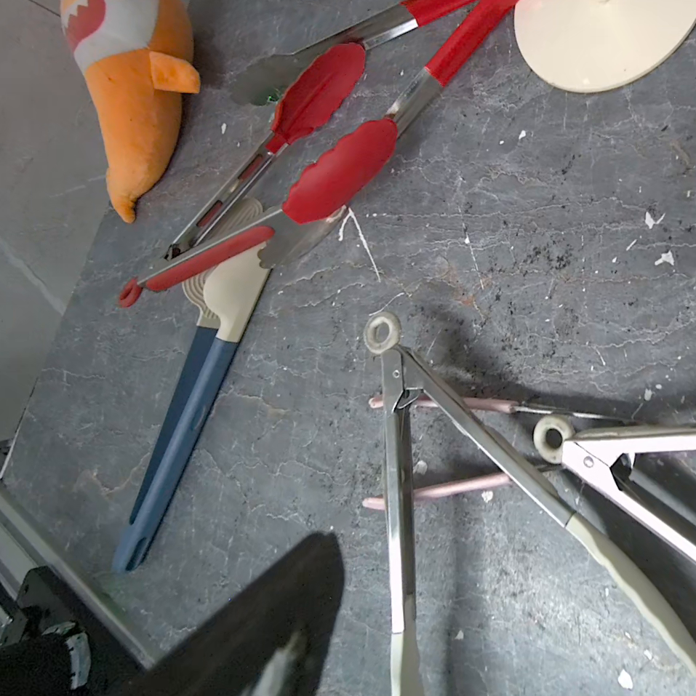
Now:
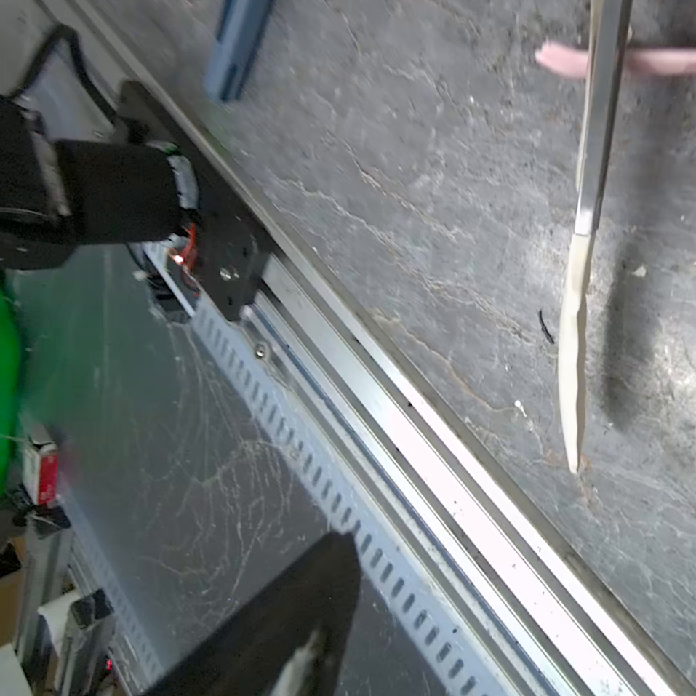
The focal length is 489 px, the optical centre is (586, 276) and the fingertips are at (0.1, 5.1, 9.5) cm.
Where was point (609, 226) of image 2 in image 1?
[434, 605]
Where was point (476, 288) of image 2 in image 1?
[346, 687]
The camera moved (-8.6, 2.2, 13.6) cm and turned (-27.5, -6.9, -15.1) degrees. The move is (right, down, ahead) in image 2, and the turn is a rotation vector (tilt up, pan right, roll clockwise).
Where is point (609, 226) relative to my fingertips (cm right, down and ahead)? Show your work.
Match in image 1: (434, 605)
Lens distortion: small
Without the rotation = (434, 605) rotated by (27.5, 6.9, 15.1) degrees = (477, 295)
Parallax in x = 477 - 609 = -132 px
Pixels from centre = 477 - 586 = -109 px
Depth = (focal length · move right - pixels from centre · move ahead) / parallax = (489 · (-8.6) - (-109) · 13.6) / (-132) = (-4205.4 - (-1482.4)) / (-132) = -2723 / (-132) = 20.6 cm
Right of the camera = (x - centre x) · depth / focal length = (609 - 586) · 20.6 / 489 = 1.0 cm
Down from the camera = (y - centre y) · depth / focal length = (226 - 276) · 20.6 / 489 = -2.1 cm
Offset = (right, down, depth) - fingertips = (1.0, -2.1, 20.6) - (0.1, 5.1, 9.5) = (0.9, -7.2, 11.1) cm
Would closing now pinch that exact spot? no
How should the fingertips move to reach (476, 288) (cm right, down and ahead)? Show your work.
Match in image 1: (346, 687)
Lens distortion: small
Without the rotation = (346, 687) rotated by (27.5, 6.9, 15.1) degrees = (405, 329)
Parallax in x = 405 - 476 = -71 px
Pixels from centre = 405 - 586 = -181 px
Depth = (focal length · move right - pixels from centre · move ahead) / parallax = (489 · (-8.6) - (-181) · 13.6) / (-71) = (-4205.4 - (-2461.6)) / (-71) = -1743.8 / (-71) = 24.6 cm
Right of the camera = (x - centre x) · depth / focal length = (476 - 586) · 24.6 / 489 = -5.5 cm
Down from the camera = (y - centre y) · depth / focal length = (288 - 276) · 24.6 / 489 = 0.6 cm
Offset = (right, down, depth) - fingertips = (-5.5, 0.6, 24.6) - (0.1, 5.1, 9.5) = (-5.6, -4.5, 15.1) cm
Would closing now pinch that exact spot? no
